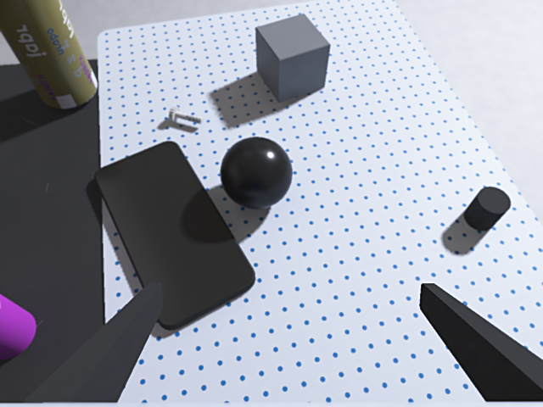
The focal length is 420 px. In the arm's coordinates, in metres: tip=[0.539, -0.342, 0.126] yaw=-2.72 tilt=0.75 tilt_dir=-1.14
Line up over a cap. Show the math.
Cap: pixel (487, 209)
Spot straight below the gripper: (282, 367)
Offset right in the picture ~ 0.154 m
Offset up in the picture ~ 0.106 m
Picture right, in the arm's axes = (cos(yaw), sin(yaw)) = (cos(-2.72), sin(-2.72)) = (-0.912, -0.409)
Picture up, in the arm's axes = (-sin(yaw), cos(yaw)) = (0.409, -0.912)
Move = offset right * picture right + offset up * picture up = 0.154 * (-0.912, -0.409) + 0.106 * (0.409, -0.912) = (-0.097, -0.160) m
Goal = tip + move = (0.539, -0.342) + (-0.097, -0.160) = (0.442, -0.502) m
Distance to move = sqrt((-0.097)**2 + (-0.160)**2) = 0.187 m
Lined up to begin with (within 0.02 m)? 0.187 >= 0.02, so no
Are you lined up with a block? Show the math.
Block: pixel (292, 57)
Spot straight below the gripper: (282, 367)
Offset right in the picture ~ 0.013 m
Offset up in the picture ~ 0.249 m
Picture right, in the arm's axes = (cos(yaw), sin(yaw)) = (cos(-2.72), sin(-2.72)) = (-0.912, -0.409)
Picture up, in the arm's axes = (-sin(yaw), cos(yaw)) = (0.409, -0.912)
Move = offset right * picture right + offset up * picture up = 0.013 * (-0.912, -0.409) + 0.249 * (0.409, -0.912) = (0.090, -0.232) m
Goal = tip + move = (0.539, -0.342) + (0.090, -0.232) = (0.629, -0.574) m
Distance to move = sqrt(0.090**2 + (-0.232)**2) = 0.249 m
Lined up (within 0.02 m)? 0.249 >= 0.02, so no
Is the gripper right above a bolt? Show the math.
Bolt: pixel (177, 114)
Spot straight below the gripper: (282, 367)
Offset right in the picture ~ -0.092 m
Offset up in the picture ~ 0.220 m
Picture right, in the arm's axes = (cos(yaw), sin(yaw)) = (cos(-2.72), sin(-2.72)) = (-0.912, -0.409)
Picture up, in the arm's axes = (-sin(yaw), cos(yaw)) = (0.409, -0.912)
Move = offset right * picture right + offset up * picture up = -0.092 * (-0.912, -0.409) + 0.220 * (0.409, -0.912) = (0.174, -0.163) m
Goal = tip + move = (0.539, -0.342) + (0.174, -0.163) = (0.713, -0.505) m
Distance to move = sqrt(0.174**2 + (-0.163)**2) = 0.238 m
Lined up (within 0.02 m)? 0.238 >= 0.02, so no
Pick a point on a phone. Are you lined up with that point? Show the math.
Phone: pixel (174, 232)
Spot straight below the gripper: (282, 367)
Offset right in the picture ~ -0.081 m
Offset up in the picture ~ 0.098 m
Picture right, in the arm's axes = (cos(yaw), sin(yaw)) = (cos(-2.72), sin(-2.72)) = (-0.912, -0.409)
Picture up, in the arm's axes = (-sin(yaw), cos(yaw)) = (0.409, -0.912)
Move = offset right * picture right + offset up * picture up = -0.081 * (-0.912, -0.409) + 0.098 * (0.409, -0.912) = (0.114, -0.056) m
Goal = tip + move = (0.539, -0.342) + (0.114, -0.056) = (0.653, -0.398) m
Distance to move = sqrt(0.114**2 + (-0.056)**2) = 0.127 m
Lined up (within 0.02 m)? 0.127 >= 0.02, so no
